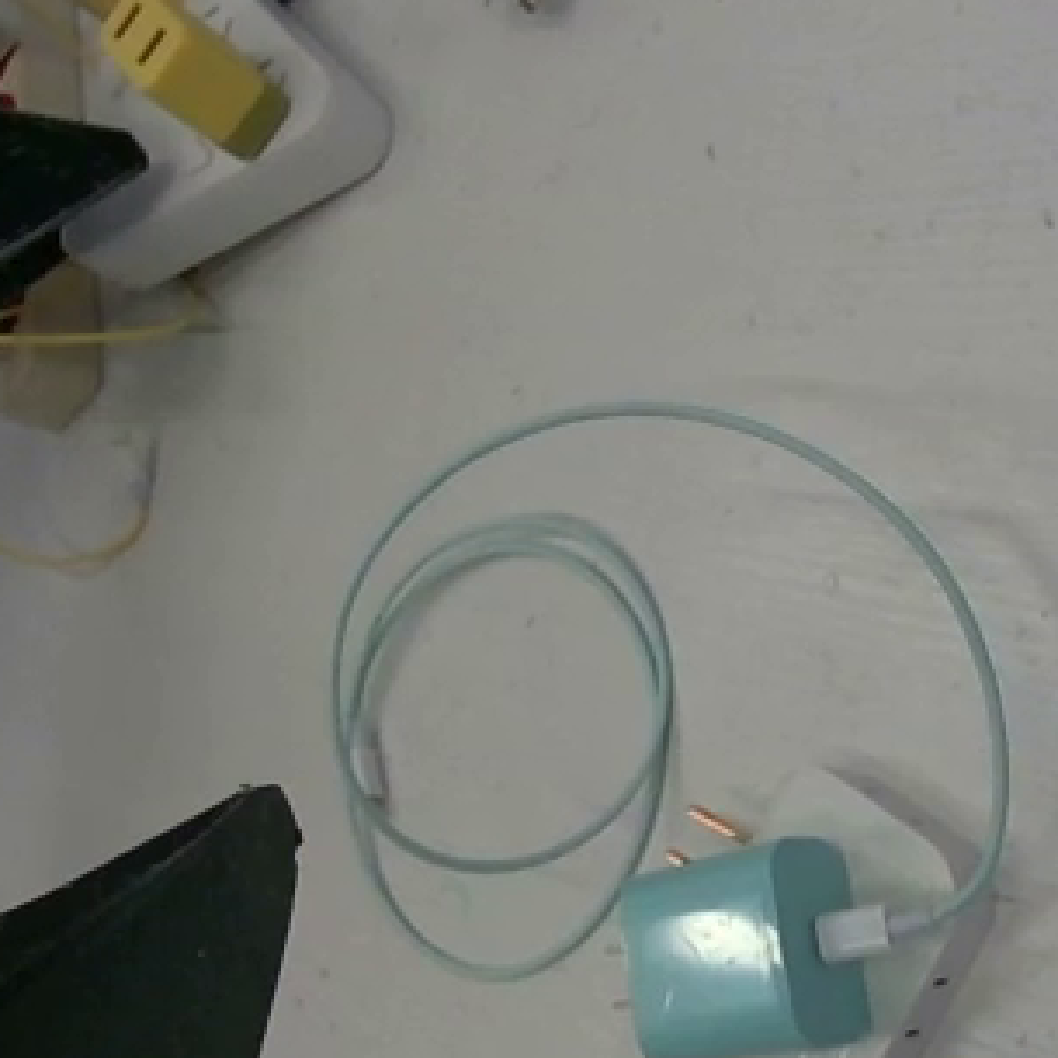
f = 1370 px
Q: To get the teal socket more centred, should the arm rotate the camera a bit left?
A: no
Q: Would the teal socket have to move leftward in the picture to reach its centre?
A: yes
